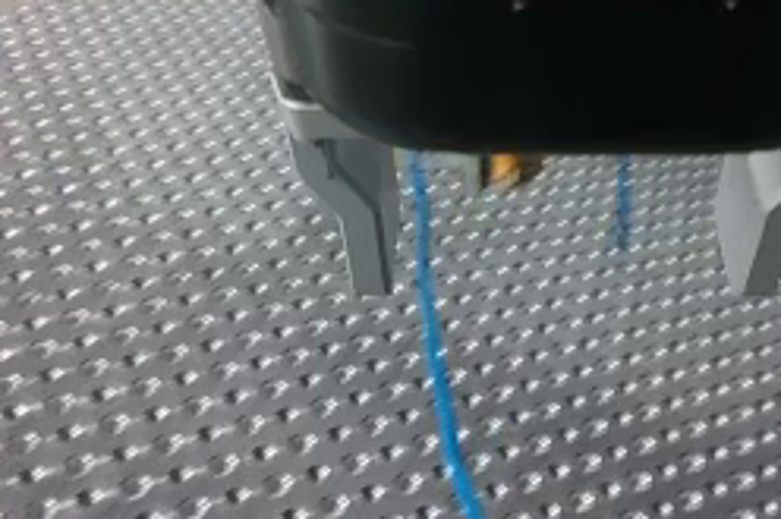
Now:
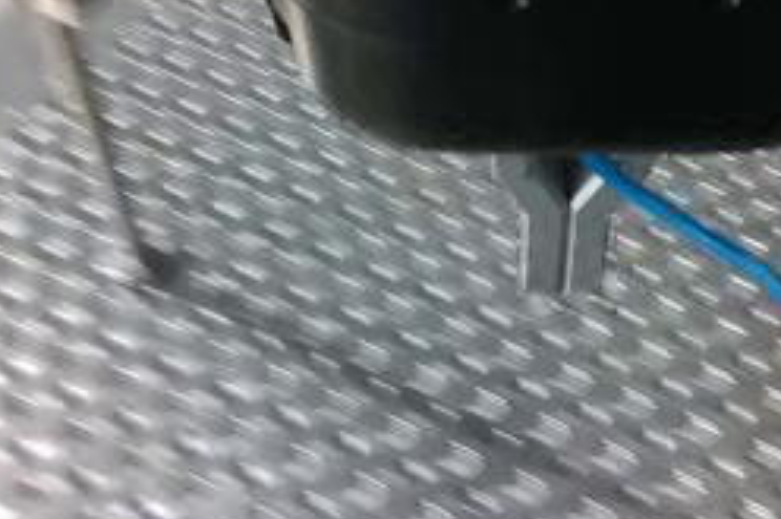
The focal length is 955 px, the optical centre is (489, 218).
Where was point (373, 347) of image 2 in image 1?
out of view
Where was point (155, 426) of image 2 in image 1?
out of view
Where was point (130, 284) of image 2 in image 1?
out of view
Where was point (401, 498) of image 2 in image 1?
out of view
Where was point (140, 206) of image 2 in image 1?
out of view
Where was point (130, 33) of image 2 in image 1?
out of view
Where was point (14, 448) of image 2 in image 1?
out of view
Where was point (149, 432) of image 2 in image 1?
out of view
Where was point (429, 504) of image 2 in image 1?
out of view
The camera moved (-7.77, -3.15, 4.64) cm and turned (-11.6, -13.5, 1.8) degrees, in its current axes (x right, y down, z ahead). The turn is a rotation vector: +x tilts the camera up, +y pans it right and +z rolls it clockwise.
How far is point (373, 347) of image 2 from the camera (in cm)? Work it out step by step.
Match in image 1: out of view, so can't triangulate
Estimated depth ≈ 30.1 cm
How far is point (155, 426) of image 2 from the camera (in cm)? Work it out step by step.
Match in image 1: out of view, so can't triangulate
Estimated depth ≈ 27.8 cm
